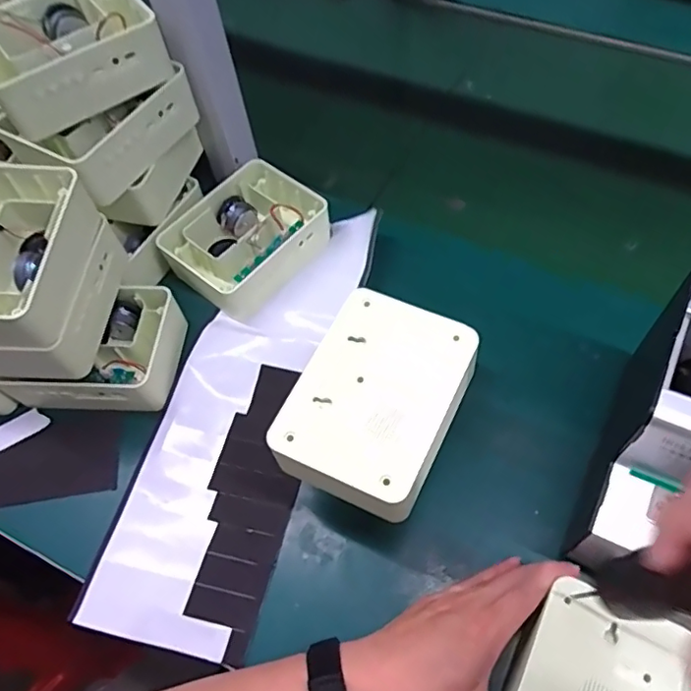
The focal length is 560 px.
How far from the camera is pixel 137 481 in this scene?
46.9 centimetres

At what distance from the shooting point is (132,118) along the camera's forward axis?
0.500m

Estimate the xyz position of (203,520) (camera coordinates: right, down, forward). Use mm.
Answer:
(-114, 144, 450)

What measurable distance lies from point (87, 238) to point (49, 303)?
0.077m

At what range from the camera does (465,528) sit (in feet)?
1.637

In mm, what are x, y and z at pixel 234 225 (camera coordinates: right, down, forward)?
(-109, -117, 580)

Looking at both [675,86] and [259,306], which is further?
[675,86]

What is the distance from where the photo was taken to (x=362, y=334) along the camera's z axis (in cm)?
39.9

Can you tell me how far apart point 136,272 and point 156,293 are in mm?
40

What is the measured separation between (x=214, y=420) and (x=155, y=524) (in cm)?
9.9

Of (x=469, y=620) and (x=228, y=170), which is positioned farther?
(x=228, y=170)

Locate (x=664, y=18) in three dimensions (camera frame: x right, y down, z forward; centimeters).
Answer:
(43.8, -44.4, 77.8)

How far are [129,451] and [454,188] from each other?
436mm

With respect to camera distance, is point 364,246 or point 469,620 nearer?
point 469,620

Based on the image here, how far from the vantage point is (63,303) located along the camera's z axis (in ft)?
1.454

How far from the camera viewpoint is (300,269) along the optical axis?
56.8 centimetres

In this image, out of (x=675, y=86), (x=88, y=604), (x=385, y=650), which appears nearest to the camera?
(x=385, y=650)

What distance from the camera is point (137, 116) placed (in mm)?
502

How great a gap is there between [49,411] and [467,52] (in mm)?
678

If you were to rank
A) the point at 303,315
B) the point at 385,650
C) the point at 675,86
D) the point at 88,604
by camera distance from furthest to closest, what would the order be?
1. the point at 675,86
2. the point at 303,315
3. the point at 88,604
4. the point at 385,650

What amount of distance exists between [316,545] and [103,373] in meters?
0.235

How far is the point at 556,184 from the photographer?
0.641 m

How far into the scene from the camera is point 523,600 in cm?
35.0
